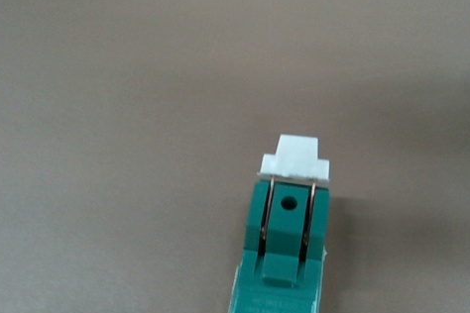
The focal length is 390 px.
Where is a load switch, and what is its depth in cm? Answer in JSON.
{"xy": [279, 299], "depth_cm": 19.1}
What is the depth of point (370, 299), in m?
0.223
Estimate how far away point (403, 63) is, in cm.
32.9
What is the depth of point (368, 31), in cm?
35.1
